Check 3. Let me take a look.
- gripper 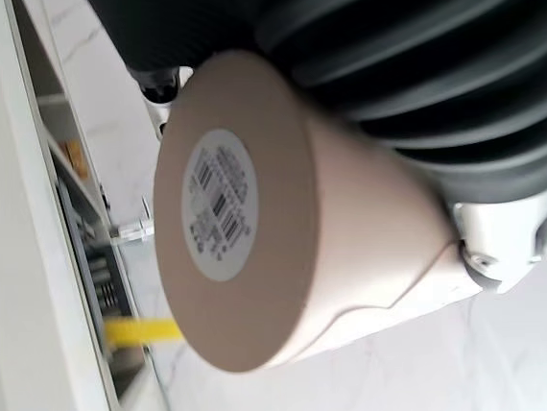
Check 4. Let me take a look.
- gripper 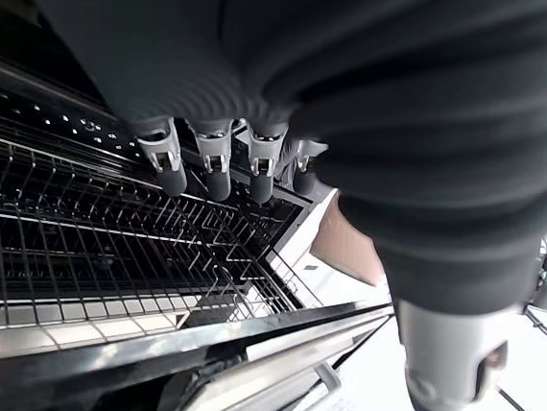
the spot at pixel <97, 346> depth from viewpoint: 127 millimetres
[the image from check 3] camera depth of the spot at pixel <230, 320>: 76 millimetres
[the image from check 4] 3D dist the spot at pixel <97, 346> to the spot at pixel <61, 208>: 331 millimetres
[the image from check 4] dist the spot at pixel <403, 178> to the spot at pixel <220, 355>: 160 millimetres
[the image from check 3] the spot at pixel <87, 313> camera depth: 247 millimetres
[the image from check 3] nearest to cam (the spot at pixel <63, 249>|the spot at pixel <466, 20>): The spot at pixel <466, 20>
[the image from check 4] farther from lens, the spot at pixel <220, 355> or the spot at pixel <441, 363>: The spot at pixel <220, 355>
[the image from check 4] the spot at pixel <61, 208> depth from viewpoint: 387 millimetres
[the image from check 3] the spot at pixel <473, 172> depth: 65 millimetres
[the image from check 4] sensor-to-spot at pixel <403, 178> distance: 62 millimetres
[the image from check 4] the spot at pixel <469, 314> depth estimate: 71 millimetres
